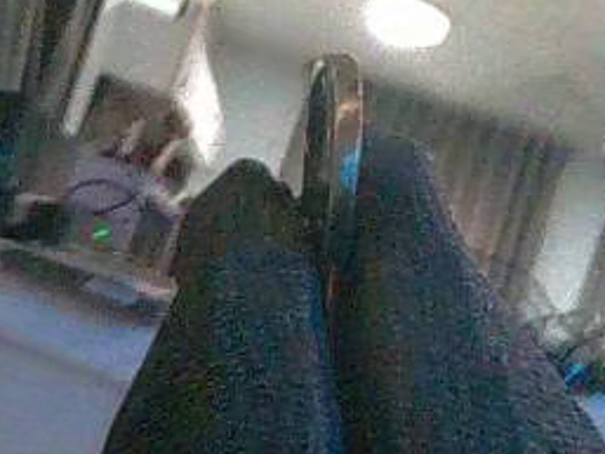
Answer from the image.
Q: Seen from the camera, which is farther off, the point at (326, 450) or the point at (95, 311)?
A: the point at (95, 311)
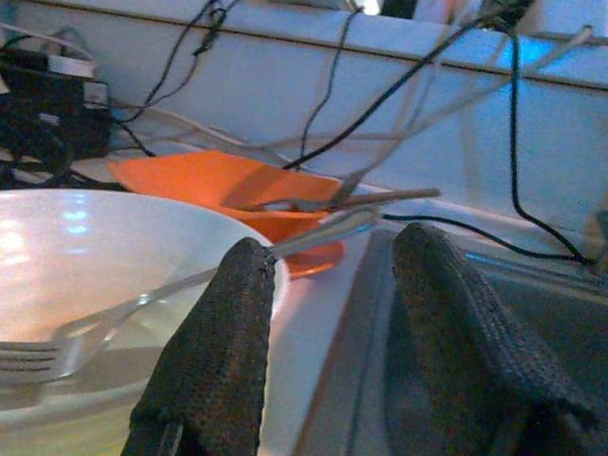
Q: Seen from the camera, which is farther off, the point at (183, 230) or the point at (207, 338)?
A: the point at (183, 230)
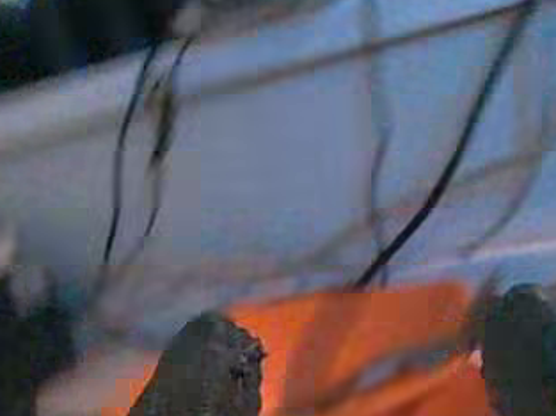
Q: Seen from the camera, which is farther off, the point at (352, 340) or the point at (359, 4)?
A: the point at (359, 4)
